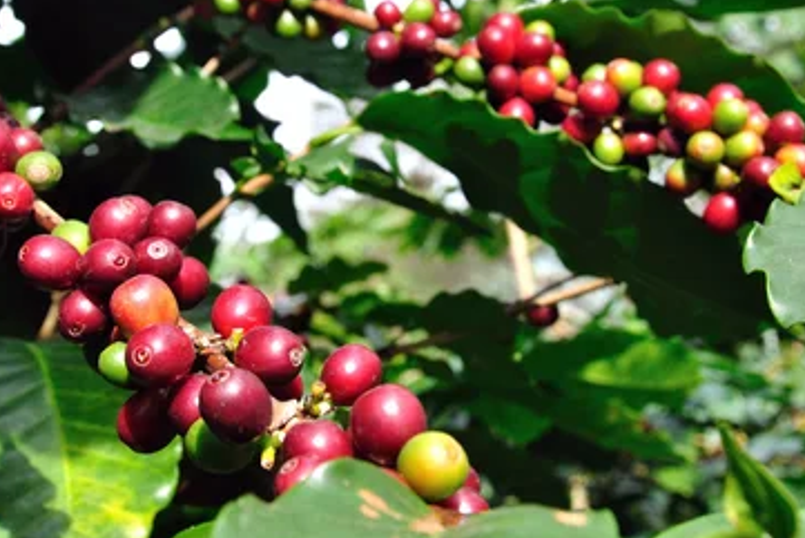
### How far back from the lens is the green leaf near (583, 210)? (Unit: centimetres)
Looks like 44.6 centimetres.

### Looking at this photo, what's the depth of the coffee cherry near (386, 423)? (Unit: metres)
The camera is 0.306 metres from the coffee cherry near (386, 423).

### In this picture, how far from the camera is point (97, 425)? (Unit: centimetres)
Close to 41.9 centimetres.

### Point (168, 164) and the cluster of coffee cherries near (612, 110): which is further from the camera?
I think point (168, 164).

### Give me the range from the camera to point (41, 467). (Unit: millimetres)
The depth is 405 millimetres.

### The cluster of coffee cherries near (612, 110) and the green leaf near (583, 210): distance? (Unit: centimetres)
My estimate is 3.0 centimetres.

